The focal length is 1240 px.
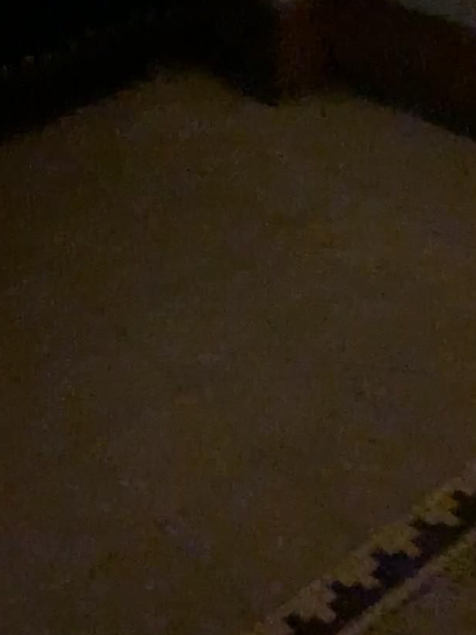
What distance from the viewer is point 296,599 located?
5.60ft

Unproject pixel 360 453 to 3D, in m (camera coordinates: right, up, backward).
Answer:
(0.18, -0.20, -1.90)

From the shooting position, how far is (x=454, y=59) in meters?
2.48

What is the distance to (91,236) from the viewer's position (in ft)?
7.51

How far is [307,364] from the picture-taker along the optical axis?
2.04 meters

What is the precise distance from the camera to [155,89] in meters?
2.68

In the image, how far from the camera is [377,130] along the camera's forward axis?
8.39ft

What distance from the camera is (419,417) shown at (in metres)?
1.95

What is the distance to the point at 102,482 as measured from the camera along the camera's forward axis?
1860 mm

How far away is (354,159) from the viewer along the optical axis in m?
2.47
